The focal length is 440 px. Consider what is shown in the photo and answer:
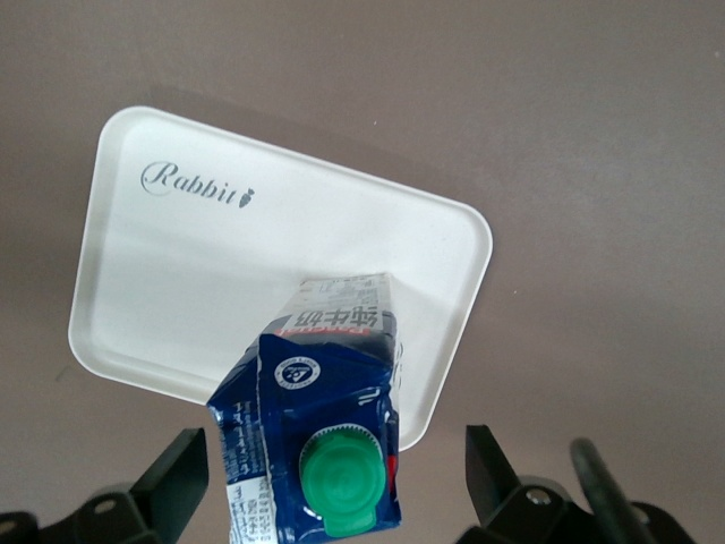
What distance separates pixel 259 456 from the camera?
155 millimetres

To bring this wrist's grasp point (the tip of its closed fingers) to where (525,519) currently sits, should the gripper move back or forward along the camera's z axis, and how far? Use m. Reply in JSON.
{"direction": "back", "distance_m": 0.068}

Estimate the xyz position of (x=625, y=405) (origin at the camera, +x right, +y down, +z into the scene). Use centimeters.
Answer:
(22.6, 11.4, 37.8)

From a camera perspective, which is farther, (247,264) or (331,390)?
(247,264)

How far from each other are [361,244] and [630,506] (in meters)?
0.265

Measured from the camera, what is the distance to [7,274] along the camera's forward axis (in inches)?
13.82

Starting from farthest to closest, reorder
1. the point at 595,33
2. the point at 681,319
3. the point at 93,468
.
the point at 93,468 → the point at 681,319 → the point at 595,33

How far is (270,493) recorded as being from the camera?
15.6 cm

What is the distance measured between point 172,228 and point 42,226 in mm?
105

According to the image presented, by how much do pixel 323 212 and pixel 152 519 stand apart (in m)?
0.254

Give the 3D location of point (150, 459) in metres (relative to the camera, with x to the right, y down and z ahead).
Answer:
(-0.192, 0.166, 0.388)

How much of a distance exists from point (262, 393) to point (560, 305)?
280mm

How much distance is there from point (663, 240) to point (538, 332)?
4.79 inches

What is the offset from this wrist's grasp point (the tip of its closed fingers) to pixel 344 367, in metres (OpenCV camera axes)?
(0.003, -0.023, 0.009)

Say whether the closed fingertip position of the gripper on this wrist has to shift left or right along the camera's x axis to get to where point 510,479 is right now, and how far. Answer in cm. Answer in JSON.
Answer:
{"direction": "right", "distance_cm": 4.9}

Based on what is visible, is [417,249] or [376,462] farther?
[417,249]

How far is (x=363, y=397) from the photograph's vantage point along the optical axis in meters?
0.165

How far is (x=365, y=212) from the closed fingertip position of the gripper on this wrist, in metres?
0.205

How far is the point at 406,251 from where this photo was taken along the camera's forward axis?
345 mm

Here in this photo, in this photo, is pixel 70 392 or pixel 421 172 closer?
pixel 421 172

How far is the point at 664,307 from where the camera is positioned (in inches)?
14.14

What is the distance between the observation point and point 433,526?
404 millimetres

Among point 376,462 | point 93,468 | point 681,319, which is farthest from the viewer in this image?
point 93,468

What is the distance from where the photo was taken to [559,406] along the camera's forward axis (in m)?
0.378

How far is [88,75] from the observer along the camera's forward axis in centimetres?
32.0

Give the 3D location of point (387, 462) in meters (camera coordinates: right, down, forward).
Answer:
(0.009, 0.074, 0.170)

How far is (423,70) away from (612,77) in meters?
0.140
